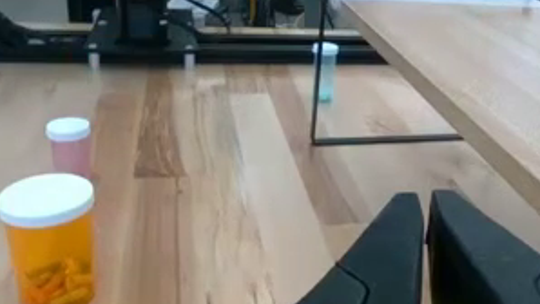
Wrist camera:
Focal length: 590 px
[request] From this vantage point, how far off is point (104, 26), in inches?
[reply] It's about 30.3 in away.
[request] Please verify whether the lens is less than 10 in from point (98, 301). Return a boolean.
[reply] false
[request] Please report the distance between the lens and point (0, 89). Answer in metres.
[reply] 0.651 m or so.
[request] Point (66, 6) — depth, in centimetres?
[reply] About 111.9 cm.
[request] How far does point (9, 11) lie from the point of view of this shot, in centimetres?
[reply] It's roughly 108.2 cm from the lens.
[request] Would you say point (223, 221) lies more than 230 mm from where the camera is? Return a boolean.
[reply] true
